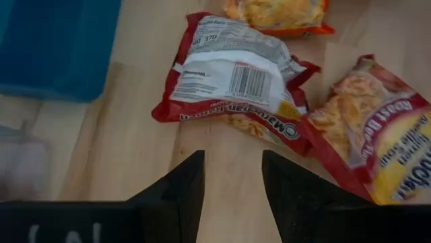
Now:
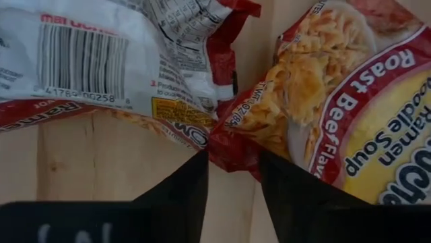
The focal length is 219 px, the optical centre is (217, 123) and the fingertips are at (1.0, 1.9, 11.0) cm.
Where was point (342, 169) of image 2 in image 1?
[377, 162]
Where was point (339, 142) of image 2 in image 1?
[373, 146]
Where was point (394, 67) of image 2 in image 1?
[400, 108]
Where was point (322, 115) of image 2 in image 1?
[361, 129]
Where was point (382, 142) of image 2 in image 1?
[398, 149]
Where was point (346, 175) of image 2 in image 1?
[379, 166]
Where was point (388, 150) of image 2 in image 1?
[402, 155]
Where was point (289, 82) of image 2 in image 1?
[345, 104]
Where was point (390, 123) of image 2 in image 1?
[402, 139]
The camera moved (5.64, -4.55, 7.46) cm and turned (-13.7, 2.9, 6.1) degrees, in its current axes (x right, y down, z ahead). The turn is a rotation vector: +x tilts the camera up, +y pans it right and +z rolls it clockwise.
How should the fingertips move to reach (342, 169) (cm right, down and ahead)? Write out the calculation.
Same point in image 1: (377, 162)
Lens distortion: small
Without the rotation = (377, 162) rotated by (13.7, -2.9, -6.1) degrees = (360, 93)
Disparity in y = 93 - 169 = -76 px
Pixels from centre = 93 - 123 = -30 px
Depth = (focal length * move down - pixels from centre * move ahead) / disparity = (219 * (-4.55) - (-30) * 7.46) / (-76) = (-996.45 - (-223.8)) / (-76) = -772.65 / (-76) = 10.2 cm
Right of the camera = (x - centre x) * depth / focal length = (342 - 217) * 10.2 / 219 = 5.8 cm
Down from the camera = (y - centre y) * depth / focal length = (169 - 123) * 10.2 / 219 = 2.1 cm
From the fingertips = (right, down, depth) - fingertips = (5.8, 2.1, 10.2) - (1.0, 1.9, 11.0) = (4.8, 0.2, -0.8) cm
If I closed now, would that point be between the fingertips? maybe
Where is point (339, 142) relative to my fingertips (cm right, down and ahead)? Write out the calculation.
Same point in image 1: (373, 146)
Lens distortion: small
Without the rotation = (373, 146) rotated by (13.7, -2.9, -6.1) degrees = (357, 78)
Disparity in y = 78 - 142 = -64 px
Pixels from centre = 78 - 123 = -45 px
Depth = (focal length * move down - pixels from centre * move ahead) / disparity = (219 * (-4.55) - (-45) * 7.46) / (-64) = (-996.45 - (-335.7)) / (-64) = -660.75 / (-64) = 10.3 cm
Right of the camera = (x - centre x) * depth / focal length = (339 - 217) * 10.3 / 219 = 5.7 cm
Down from the camera = (y - centre y) * depth / focal length = (142 - 123) * 10.3 / 219 = 0.9 cm
From the fingertips = (right, down, depth) - fingertips = (5.7, 0.9, 10.3) - (1.0, 1.9, 11.0) = (4.7, -1.0, -0.7) cm
If I closed now, would that point be between the fingertips? maybe
